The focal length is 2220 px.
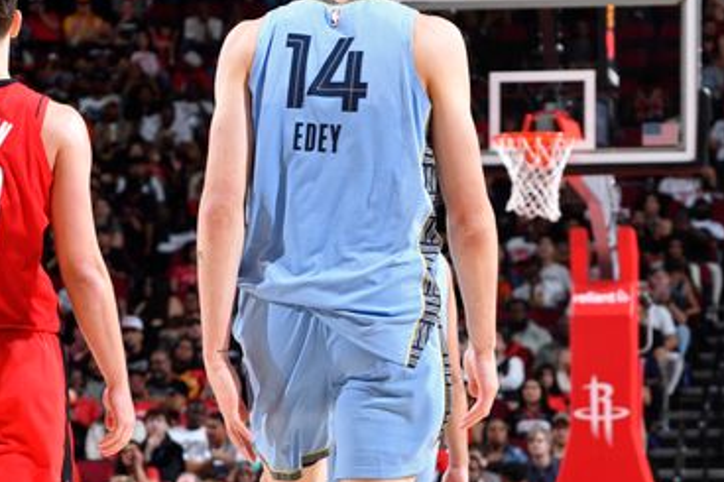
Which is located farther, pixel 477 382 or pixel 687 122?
pixel 687 122

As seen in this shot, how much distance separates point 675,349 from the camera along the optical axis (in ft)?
59.0

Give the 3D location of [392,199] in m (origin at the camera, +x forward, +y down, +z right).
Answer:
(5.11, -0.09, 0.07)

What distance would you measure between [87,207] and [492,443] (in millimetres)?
10683

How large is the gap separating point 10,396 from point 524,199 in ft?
27.9

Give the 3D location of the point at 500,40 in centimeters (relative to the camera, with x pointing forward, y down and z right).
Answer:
(1385, -124, 86)

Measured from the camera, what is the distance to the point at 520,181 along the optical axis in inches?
533

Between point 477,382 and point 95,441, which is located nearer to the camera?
point 477,382

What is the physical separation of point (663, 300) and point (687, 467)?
151 cm

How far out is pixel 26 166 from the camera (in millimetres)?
5497

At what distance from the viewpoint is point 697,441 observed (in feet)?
59.2

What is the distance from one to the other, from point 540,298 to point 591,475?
5.33 meters

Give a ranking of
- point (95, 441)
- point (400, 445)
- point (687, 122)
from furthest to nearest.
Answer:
point (95, 441) → point (687, 122) → point (400, 445)

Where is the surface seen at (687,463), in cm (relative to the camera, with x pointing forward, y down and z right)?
(1779, 178, 260)

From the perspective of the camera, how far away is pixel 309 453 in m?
5.15

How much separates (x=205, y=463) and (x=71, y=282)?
10670 mm

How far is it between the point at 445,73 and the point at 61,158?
106 centimetres

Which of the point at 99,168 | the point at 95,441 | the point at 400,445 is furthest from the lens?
the point at 99,168

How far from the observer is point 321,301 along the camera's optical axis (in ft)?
16.5

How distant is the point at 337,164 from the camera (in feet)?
16.7

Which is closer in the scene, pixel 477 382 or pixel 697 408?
pixel 477 382

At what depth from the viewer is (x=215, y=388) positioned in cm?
517

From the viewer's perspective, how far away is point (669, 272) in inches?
744
